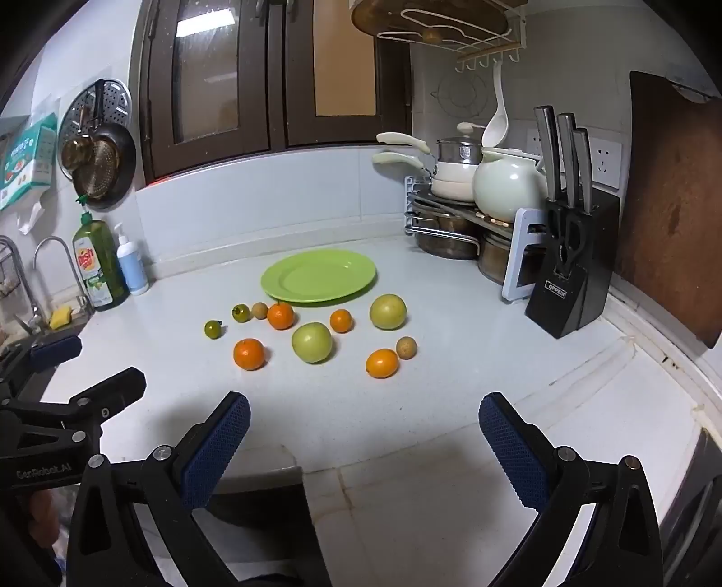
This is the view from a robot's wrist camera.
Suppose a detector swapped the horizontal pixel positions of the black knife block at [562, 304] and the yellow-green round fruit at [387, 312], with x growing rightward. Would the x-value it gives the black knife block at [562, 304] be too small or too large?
Too small
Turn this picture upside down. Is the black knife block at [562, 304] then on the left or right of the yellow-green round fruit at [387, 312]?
Left
